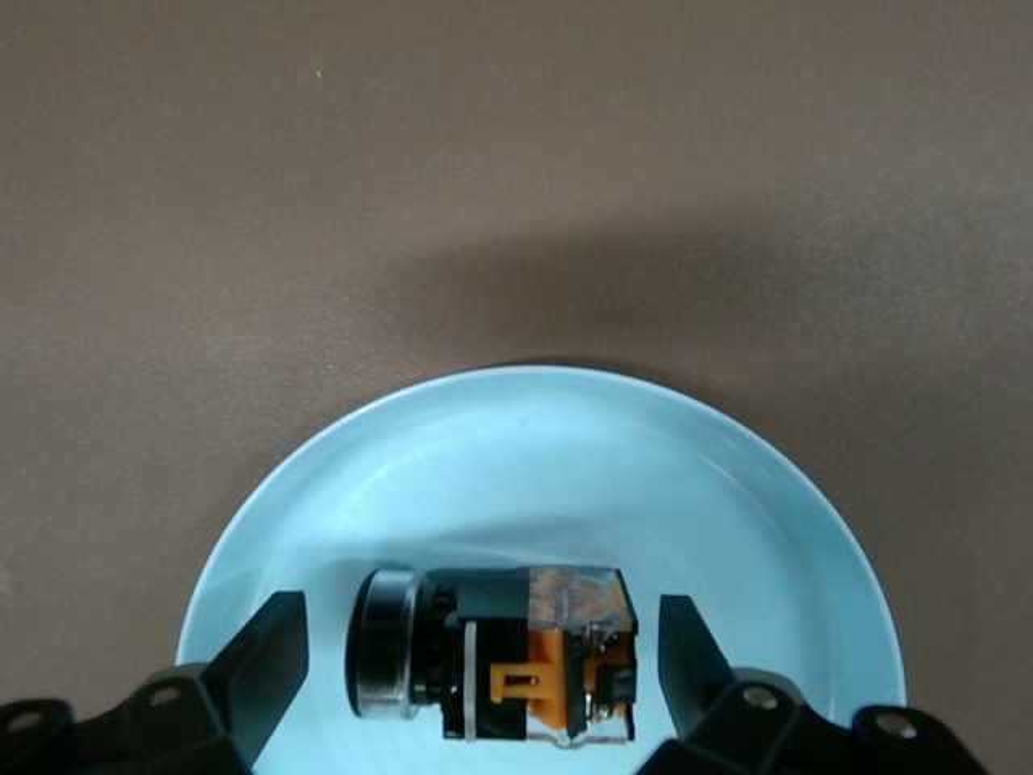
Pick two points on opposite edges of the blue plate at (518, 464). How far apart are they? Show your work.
Physical span: about 16.6 cm
Edges: (204, 570), (870, 570)
Apparent span = 870 - 204 = 666 px
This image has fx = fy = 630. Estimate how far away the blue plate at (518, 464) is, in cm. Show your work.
Distance from the camera = focal length * physical span / apparent span = 630 * 16.6 / 666 = 15.7 cm
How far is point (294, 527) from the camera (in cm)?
16.5
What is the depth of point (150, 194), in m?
0.166
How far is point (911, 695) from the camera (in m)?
0.176
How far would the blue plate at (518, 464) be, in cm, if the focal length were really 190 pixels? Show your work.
Distance from the camera = focal length * physical span / apparent span = 190 * 16.6 / 666 = 4.7 cm
